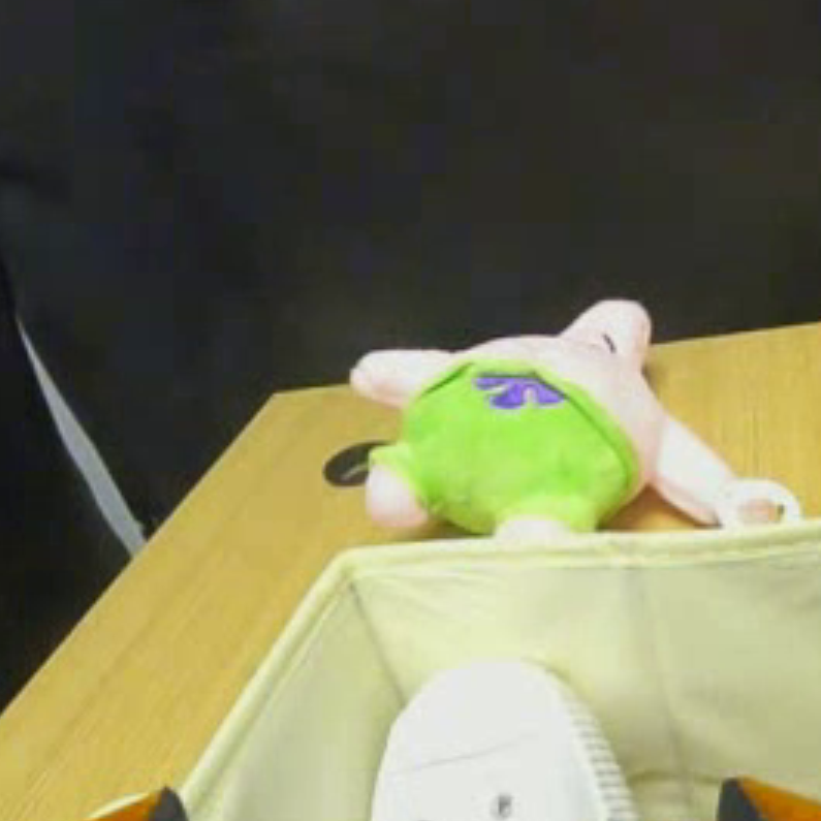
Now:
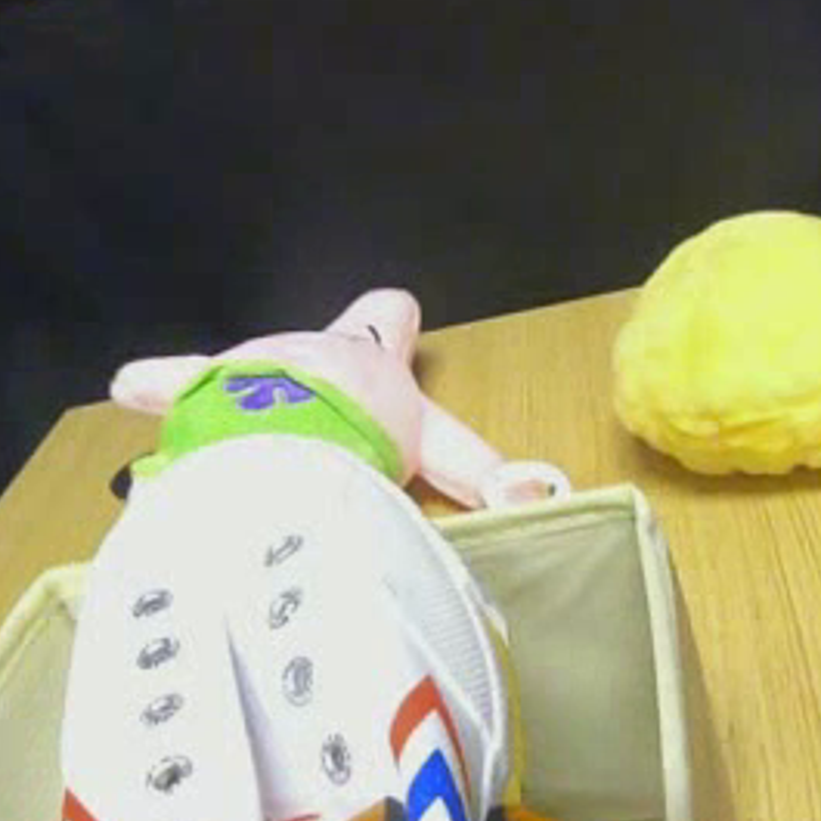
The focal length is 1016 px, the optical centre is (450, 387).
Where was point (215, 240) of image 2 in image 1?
[423, 238]
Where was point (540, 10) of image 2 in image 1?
[781, 34]
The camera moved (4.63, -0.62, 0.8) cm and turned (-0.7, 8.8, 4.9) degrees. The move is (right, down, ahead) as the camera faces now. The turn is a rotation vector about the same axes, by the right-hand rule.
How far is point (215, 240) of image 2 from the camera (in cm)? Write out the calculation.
Same point in image 1: (423, 238)
Lens distortion: too large to triangulate
Estimated depth ≈ 84.7 cm
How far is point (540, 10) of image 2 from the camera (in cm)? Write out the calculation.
Same point in image 1: (781, 34)
Lens distortion: too large to triangulate
Estimated depth ≈ 71.6 cm
